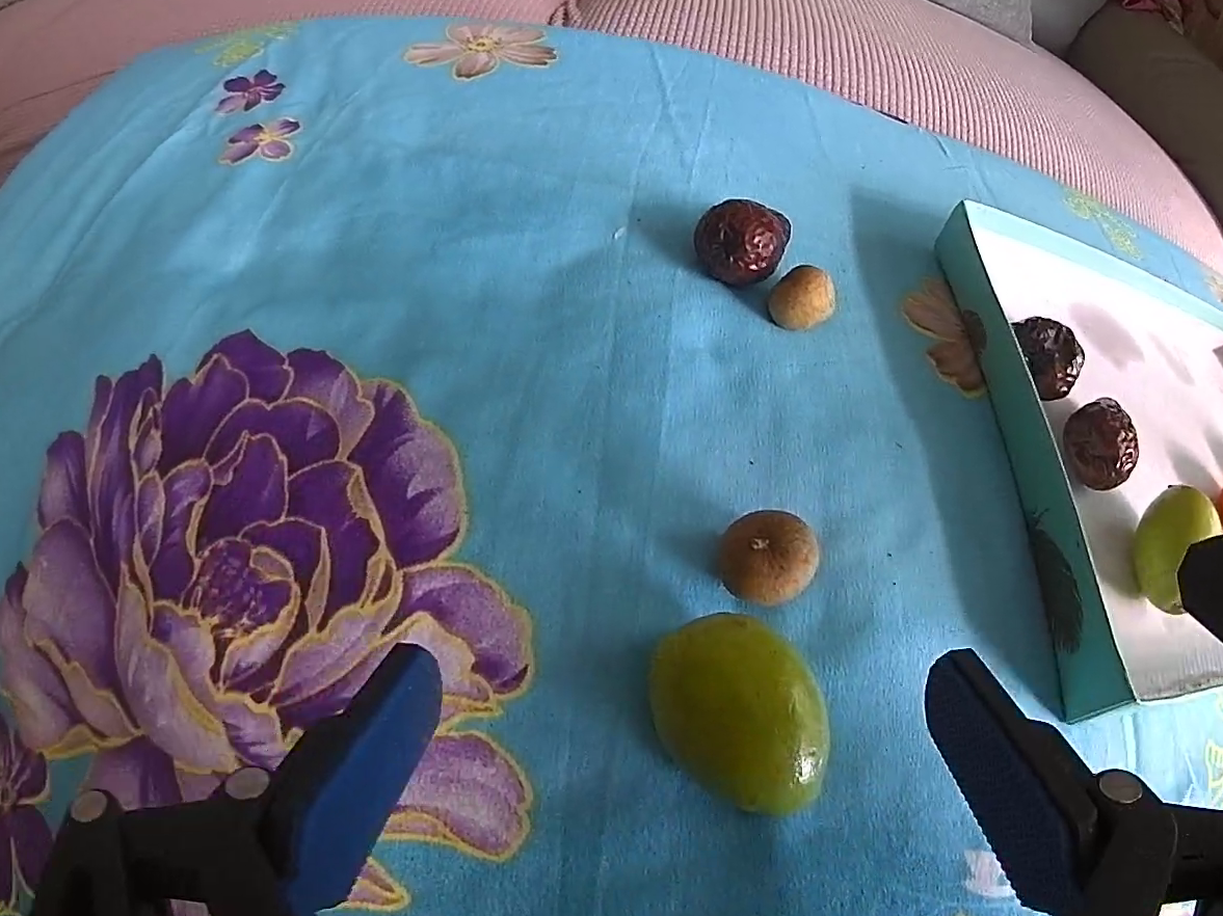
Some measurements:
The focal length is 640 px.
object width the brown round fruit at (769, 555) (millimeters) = 26
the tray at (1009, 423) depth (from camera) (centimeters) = 22
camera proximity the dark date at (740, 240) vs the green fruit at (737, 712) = green fruit
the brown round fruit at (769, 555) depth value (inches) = 6
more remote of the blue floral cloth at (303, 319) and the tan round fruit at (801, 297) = tan round fruit
